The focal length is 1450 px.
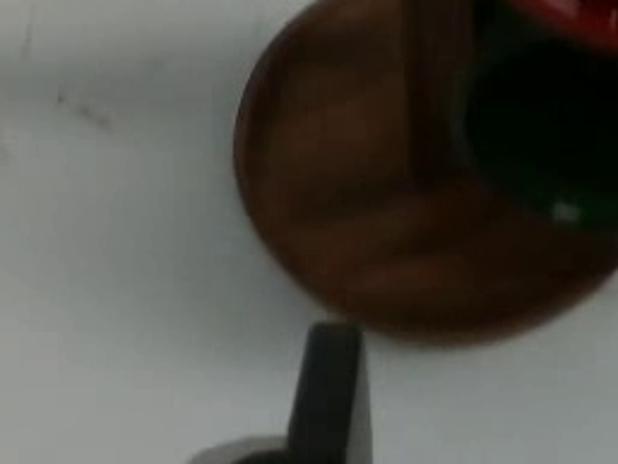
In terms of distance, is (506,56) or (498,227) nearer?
(506,56)

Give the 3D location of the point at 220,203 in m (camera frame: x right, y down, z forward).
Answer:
(-0.030, -0.010, 0.492)

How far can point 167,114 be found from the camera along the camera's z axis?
0.510 meters

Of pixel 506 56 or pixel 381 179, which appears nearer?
pixel 506 56

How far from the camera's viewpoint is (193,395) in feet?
1.511

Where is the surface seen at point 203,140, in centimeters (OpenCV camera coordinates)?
(-3.6, -3.2, 50.4)

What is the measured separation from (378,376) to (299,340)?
0.028m

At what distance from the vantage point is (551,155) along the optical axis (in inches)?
16.56

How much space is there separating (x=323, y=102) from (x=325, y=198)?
37 millimetres

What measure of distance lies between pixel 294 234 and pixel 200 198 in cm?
4.2

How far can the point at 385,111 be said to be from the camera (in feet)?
1.597

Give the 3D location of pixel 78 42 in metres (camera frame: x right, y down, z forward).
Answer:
(-0.082, -0.068, 0.526)

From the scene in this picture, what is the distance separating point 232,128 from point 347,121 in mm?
43

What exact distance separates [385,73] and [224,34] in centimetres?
6.6

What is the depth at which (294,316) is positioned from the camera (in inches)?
18.53

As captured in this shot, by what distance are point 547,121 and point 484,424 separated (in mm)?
97

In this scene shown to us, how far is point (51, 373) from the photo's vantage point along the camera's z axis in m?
0.468

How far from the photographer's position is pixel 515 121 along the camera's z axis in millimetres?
419

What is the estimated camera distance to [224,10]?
528 millimetres

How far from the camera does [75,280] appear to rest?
482 mm
